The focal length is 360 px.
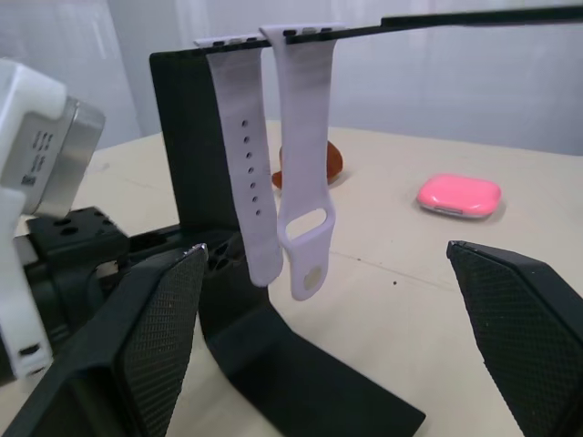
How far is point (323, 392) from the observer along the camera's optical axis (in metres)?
0.191

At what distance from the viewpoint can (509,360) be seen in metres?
0.076

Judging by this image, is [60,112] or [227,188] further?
[227,188]

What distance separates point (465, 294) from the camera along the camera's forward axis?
0.314 ft

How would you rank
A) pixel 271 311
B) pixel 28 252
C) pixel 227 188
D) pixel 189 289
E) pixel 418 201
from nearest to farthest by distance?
pixel 189 289, pixel 28 252, pixel 227 188, pixel 271 311, pixel 418 201

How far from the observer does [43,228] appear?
0.438 ft

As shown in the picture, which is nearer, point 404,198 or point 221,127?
point 221,127

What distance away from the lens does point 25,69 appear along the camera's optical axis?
0.296 ft

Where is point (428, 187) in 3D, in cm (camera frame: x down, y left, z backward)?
(-3.3, -14.8, -38.4)

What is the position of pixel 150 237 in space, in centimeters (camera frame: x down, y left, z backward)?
(0.9, 6.5, -16.9)

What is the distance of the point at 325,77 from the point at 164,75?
0.197ft

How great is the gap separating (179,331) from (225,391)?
0.453 ft

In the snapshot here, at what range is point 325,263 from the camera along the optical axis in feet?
0.628

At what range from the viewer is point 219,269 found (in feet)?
0.598

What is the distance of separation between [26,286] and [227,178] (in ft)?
0.275

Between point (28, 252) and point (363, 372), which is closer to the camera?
point (28, 252)

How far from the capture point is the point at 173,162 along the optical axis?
0.153 m

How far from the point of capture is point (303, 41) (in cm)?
10.6

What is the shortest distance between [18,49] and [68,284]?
1.135 m

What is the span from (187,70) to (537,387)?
14.0cm

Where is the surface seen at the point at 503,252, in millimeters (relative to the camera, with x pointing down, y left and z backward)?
(8, -51, -86)

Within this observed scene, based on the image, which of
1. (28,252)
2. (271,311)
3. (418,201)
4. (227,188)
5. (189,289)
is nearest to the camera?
(189,289)

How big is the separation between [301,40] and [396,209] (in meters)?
0.303
